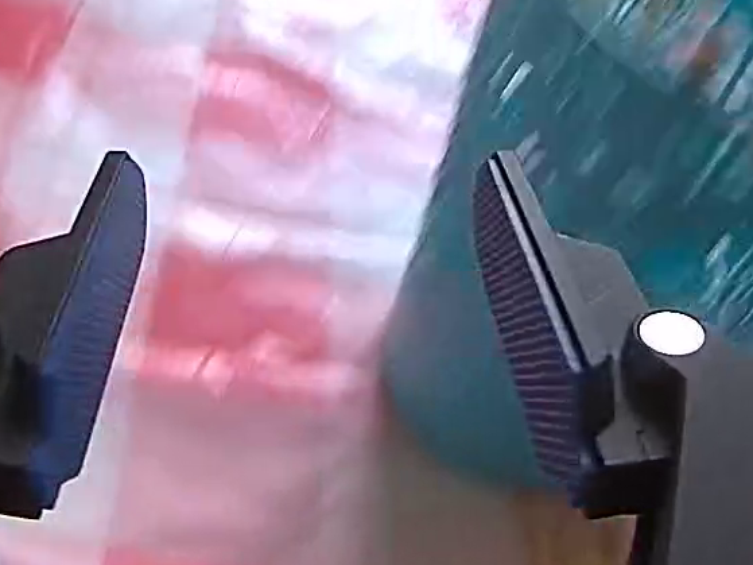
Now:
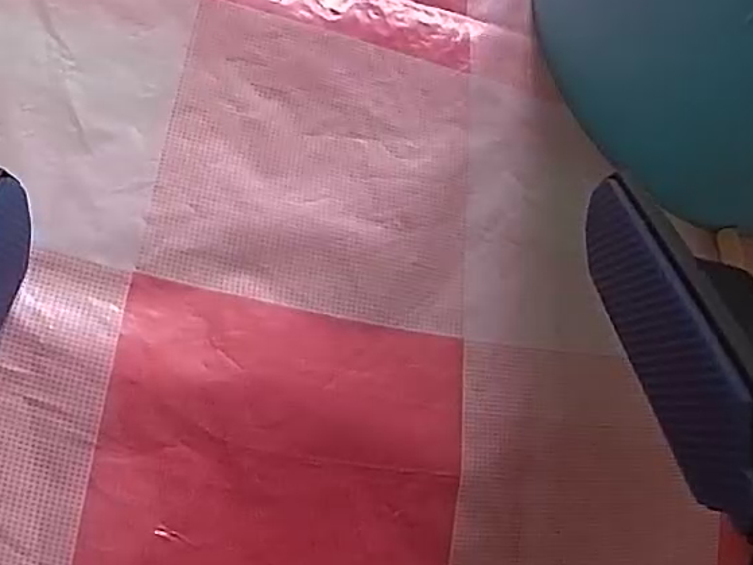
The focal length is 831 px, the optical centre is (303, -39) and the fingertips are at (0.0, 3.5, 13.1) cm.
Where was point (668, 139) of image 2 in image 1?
[480, 427]
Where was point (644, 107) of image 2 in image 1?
[459, 407]
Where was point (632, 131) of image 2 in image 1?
[451, 425]
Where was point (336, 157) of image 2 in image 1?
[234, 471]
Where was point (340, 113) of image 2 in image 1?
[238, 441]
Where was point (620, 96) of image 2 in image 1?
[440, 403]
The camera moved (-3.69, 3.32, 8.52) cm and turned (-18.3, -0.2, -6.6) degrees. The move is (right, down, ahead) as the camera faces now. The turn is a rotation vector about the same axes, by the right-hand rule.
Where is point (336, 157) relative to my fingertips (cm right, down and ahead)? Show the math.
Same point in image 1: (234, 471)
Lens distortion: too large to triangulate
Depth by eye ≈ 14.6 cm
Right of the camera = (x - centre x) * depth / focal length = (336 - 303) * 14.6 / 831 = 0.6 cm
Down from the camera = (y - centre y) * depth / focal length = (157 - (-39)) * 14.6 / 831 = 3.4 cm
From the fingertips = (right, down, depth) - fingertips = (0.6, 3.4, 14.6) - (0.0, 3.5, 13.1) = (0.6, -0.1, 1.5) cm
Between the fingers? maybe
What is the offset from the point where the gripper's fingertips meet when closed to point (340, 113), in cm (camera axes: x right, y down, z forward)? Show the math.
Same point in image 1: (238, 441)
Lens distortion: too large to triangulate
Depth by eye ≈ 15.2 cm
Right of the camera = (x - centre x) * depth / focal length = (340 - 303) * 15.2 / 831 = 0.7 cm
Down from the camera = (y - centre y) * depth / focal length = (113 - (-39)) * 15.2 / 831 = 2.8 cm
From the fingertips = (right, down, depth) - fingertips = (0.7, 2.8, 15.2) - (0.0, 3.5, 13.1) = (0.7, -0.7, 2.1) cm
Between the fingers? no
